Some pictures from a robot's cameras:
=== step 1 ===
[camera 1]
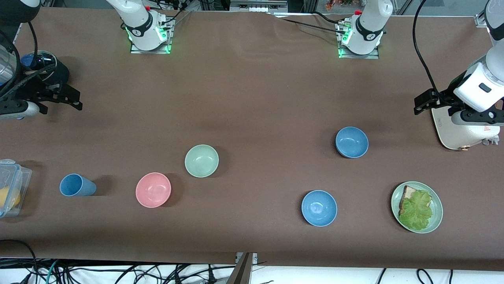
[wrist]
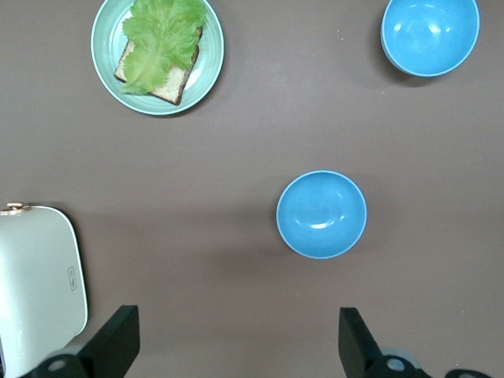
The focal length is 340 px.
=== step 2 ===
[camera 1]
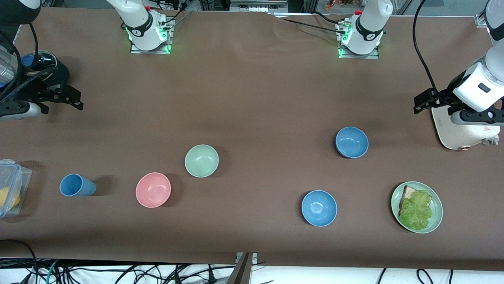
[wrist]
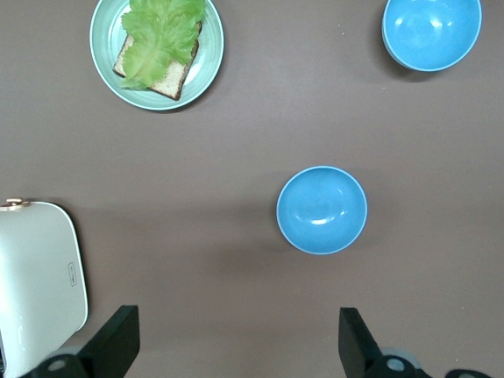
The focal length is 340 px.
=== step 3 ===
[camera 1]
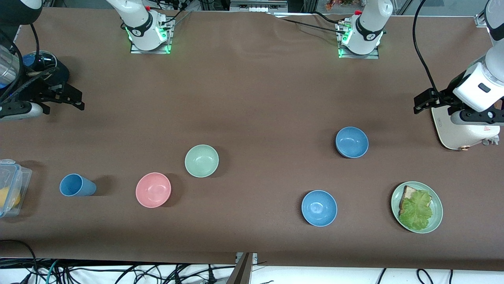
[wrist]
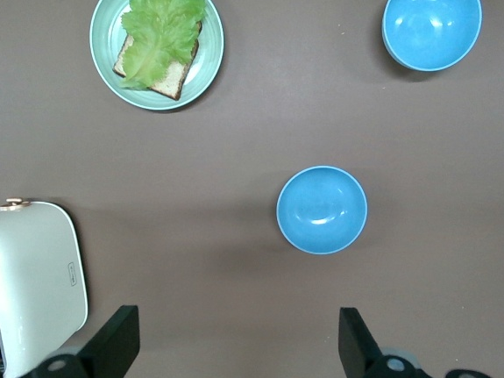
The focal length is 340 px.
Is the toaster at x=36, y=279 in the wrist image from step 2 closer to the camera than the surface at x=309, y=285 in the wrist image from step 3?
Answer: Yes.
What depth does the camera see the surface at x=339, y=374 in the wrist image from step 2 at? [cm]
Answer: 59.8 cm.
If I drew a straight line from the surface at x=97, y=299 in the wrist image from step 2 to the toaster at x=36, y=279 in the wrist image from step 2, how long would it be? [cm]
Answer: 15.6 cm.
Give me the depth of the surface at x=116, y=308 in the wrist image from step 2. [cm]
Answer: 60.0 cm.
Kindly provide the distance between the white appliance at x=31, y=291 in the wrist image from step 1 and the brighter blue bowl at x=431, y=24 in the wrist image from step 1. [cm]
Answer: 67.6 cm.
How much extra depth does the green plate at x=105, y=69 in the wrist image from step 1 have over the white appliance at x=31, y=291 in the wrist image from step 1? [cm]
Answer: 6.9 cm.
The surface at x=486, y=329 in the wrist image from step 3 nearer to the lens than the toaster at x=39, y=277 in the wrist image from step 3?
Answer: No.
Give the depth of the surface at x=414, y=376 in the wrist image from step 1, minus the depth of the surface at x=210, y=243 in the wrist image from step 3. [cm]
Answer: -47.2 cm.
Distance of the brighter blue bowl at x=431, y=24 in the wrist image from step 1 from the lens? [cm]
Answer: 49.5 cm.
